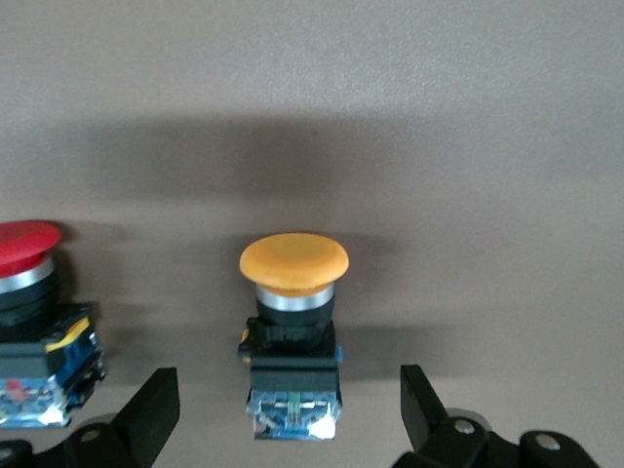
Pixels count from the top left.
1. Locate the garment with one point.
I can't tell, because I don't see any garment.
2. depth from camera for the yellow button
5.4 inches
